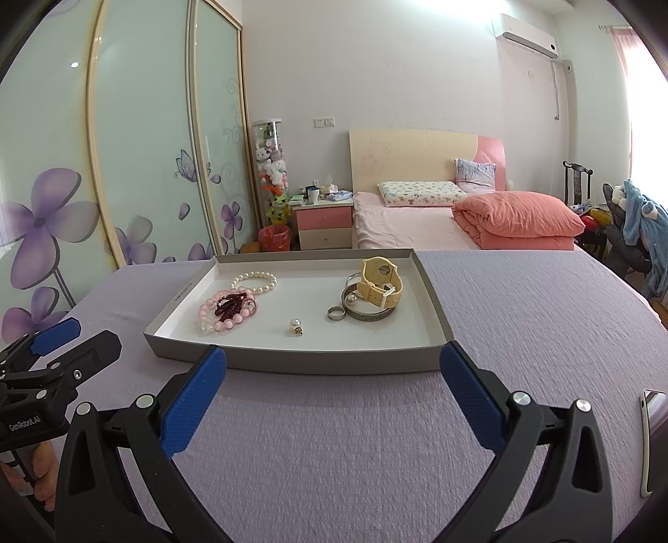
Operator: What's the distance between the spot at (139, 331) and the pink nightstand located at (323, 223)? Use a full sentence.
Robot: The real-world distance between the spot at (139, 331) and the pink nightstand located at (323, 223) is approximately 1.79 metres.
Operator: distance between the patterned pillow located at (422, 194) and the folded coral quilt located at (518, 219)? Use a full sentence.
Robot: Measured point to point, the patterned pillow located at (422, 194) and the folded coral quilt located at (518, 219) are 0.84 metres apart.
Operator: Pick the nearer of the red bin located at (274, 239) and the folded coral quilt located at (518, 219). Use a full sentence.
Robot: Comparing the red bin located at (274, 239) and the folded coral quilt located at (518, 219), the smaller distance from the camera belongs to the folded coral quilt.
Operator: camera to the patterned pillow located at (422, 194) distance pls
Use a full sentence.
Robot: The distance from the camera to the patterned pillow located at (422, 194) is 1.72 metres.
